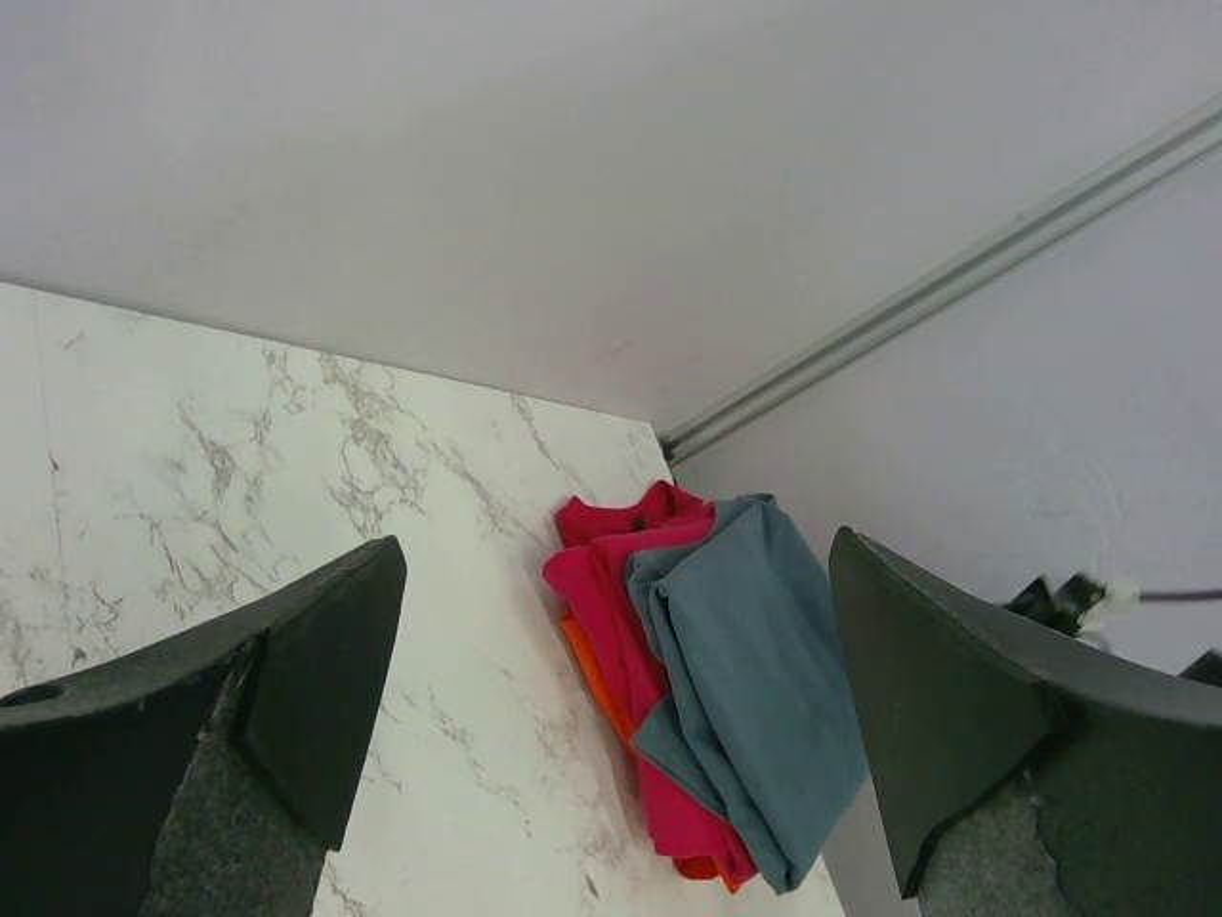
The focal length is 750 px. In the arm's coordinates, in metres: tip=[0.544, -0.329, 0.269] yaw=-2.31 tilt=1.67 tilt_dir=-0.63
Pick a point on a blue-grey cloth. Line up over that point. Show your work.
Blue-grey cloth: at (757, 734)
Going straight down, the gripper lands at: (102, 868)
Gap right in the picture ≈ 0.270 m
Gap up in the picture ≈ 0.118 m
Picture right, in the arm's axes = (cos(yaw), sin(yaw)) = (cos(-2.31), sin(-2.31)) = (-0.674, -0.739)
Picture up, in the arm's axes = (-sin(yaw), cos(yaw)) = (0.739, -0.674)
Move = gap right · picture right + gap up · picture up = 0.270 · (-0.674, -0.739) + 0.118 · (0.739, -0.674) = (-0.095, -0.279) m
New position = tip + move = (0.544, -0.329) + (-0.095, -0.279) = (0.449, -0.608) m
Length of the move = √((-0.095)² + (-0.279)²) = 0.295 m
Lined up already (within 0.02 m)? 0.295 ≥ 0.02, so no
